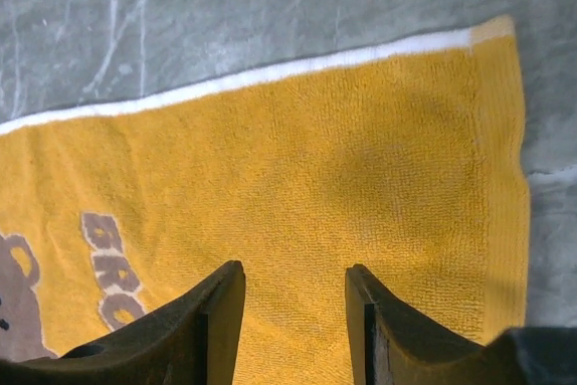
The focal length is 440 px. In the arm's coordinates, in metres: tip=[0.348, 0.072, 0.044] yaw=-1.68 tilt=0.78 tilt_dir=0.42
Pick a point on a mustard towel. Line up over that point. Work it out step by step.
Mustard towel: at (304, 167)
Going straight down, the gripper lands at: (338, 246)
Offset right in the image ≈ -0.016 m
Offset up in the image ≈ 0.032 m
Image right, in the arm's axes = (cos(yaw), sin(yaw)) = (cos(-1.68), sin(-1.68)) = (-0.109, -0.994)
Image up, in the arm's axes = (-sin(yaw), cos(yaw)) = (0.994, -0.109)
Move = offset right × image right + offset up × image up = -0.016 × (-0.109, -0.994) + 0.032 × (0.994, -0.109) = (0.034, 0.012) m
Target = tip + move = (0.348, 0.072) + (0.034, 0.012) = (0.382, 0.084) m
Length of the move = √(0.034² + 0.012²) = 0.036 m
Already lined up (within 0.02 m)? 0.036 ≥ 0.02, so no
